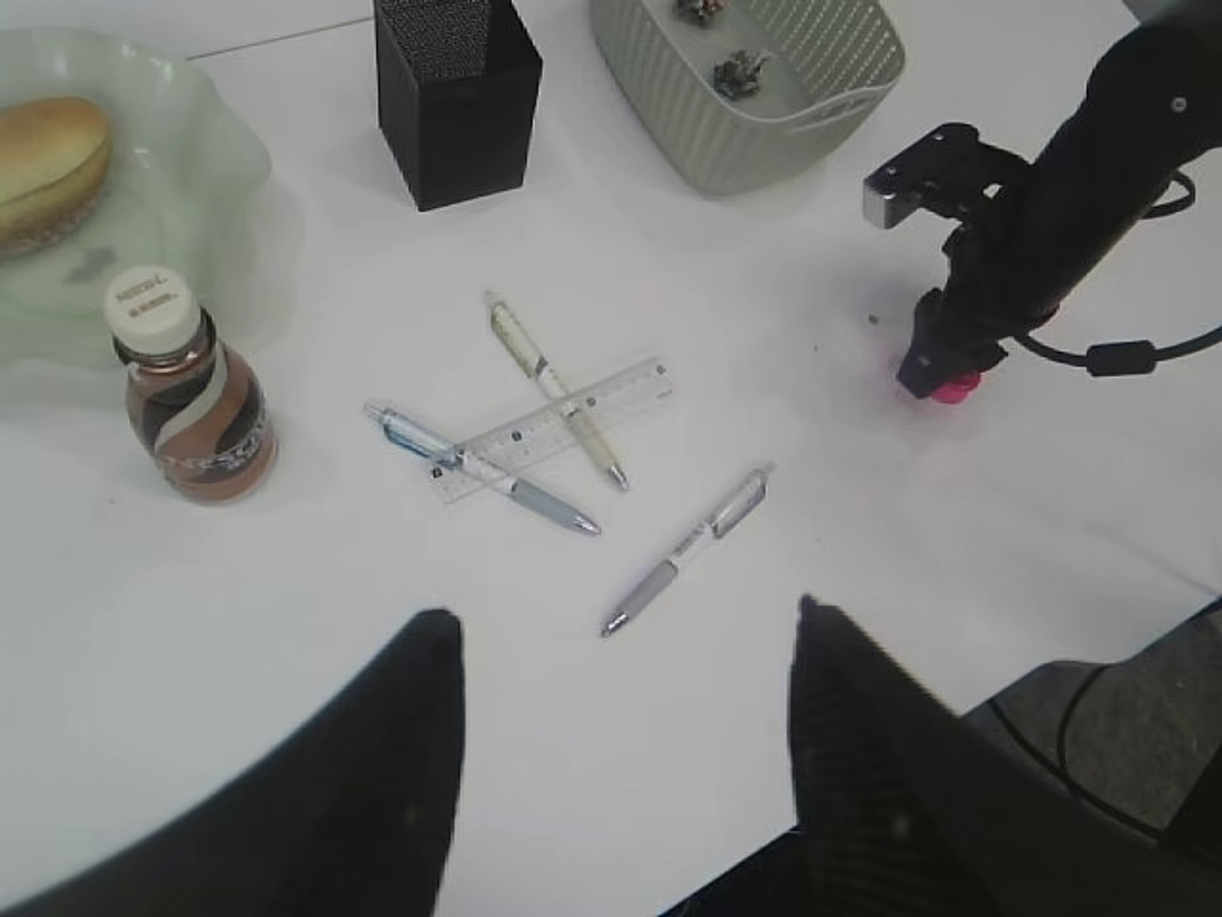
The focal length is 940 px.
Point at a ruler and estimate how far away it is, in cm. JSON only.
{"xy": [520, 444], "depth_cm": 53.8}
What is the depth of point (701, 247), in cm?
62.3
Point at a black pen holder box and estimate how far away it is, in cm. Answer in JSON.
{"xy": [440, 113], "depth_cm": 51.4}
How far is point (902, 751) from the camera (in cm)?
8.4
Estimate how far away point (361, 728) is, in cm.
8.8
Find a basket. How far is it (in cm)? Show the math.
Position in the image: (837, 52)
Edge pixels: (627, 97), (884, 97)
Size in the image = 884 - 627 = 257 px
True size ≈ 16.9 cm
Distance = focal length * true size / size in the image = 940 * 16.9 / 257 = 61.8 cm
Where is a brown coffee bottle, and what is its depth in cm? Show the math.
Position in the image: (197, 409)
Edge pixels: (130, 418), (232, 350)
Size in the image = sqrt((232 - 130)^2 + (418 - 350)^2) = 123 px
True size ≈ 5.3 cm
Distance = focal length * true size / size in the image = 940 * 5.3 / 123 = 40.5 cm
